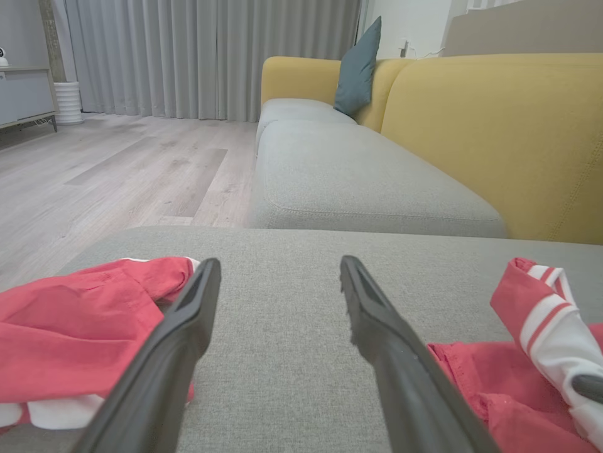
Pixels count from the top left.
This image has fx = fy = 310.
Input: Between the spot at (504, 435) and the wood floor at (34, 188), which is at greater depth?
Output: wood floor at (34, 188)
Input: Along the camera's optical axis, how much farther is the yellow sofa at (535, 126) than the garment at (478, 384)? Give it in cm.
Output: 49.0
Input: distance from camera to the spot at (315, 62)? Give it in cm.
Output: 260.1
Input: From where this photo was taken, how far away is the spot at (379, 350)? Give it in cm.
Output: 7.6
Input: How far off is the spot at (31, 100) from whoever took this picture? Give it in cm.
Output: 212.4
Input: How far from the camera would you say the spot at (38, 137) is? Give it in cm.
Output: 224.8
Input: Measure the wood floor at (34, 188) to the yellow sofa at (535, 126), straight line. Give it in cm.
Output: 194.2
